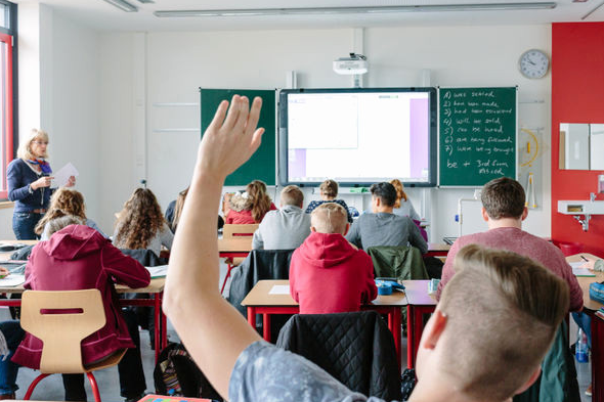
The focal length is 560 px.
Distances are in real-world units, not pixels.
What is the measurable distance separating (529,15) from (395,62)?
1.63m

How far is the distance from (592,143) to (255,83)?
4.26 metres

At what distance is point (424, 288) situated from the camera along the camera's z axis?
3003mm

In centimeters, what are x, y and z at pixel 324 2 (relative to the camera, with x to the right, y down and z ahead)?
(24, -217, 613)

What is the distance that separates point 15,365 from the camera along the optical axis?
3.10 m

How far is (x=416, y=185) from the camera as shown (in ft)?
23.0

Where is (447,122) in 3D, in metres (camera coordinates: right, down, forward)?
(1.80, -0.97, 6.95)

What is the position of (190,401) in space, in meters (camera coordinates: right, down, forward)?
(-0.27, 0.48, 1.35)

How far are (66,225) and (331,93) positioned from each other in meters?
4.56

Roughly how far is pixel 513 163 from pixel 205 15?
13.5 feet

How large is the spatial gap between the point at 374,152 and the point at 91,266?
15.9 feet

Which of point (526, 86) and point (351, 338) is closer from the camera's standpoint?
point (351, 338)

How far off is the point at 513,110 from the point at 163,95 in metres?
4.44

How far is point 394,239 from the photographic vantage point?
387 centimetres

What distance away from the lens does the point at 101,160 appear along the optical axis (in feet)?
24.8

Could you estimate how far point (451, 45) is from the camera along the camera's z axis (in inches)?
278

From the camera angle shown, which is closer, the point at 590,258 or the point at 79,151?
the point at 590,258

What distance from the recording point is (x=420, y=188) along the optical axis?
7.16m

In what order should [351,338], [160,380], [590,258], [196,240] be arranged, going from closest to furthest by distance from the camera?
[196,240], [351,338], [160,380], [590,258]

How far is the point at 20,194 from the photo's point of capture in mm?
5002

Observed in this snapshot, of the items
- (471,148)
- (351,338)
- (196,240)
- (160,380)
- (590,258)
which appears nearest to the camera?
(196,240)

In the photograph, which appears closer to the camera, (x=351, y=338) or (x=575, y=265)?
(x=351, y=338)

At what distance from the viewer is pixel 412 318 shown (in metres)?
2.88
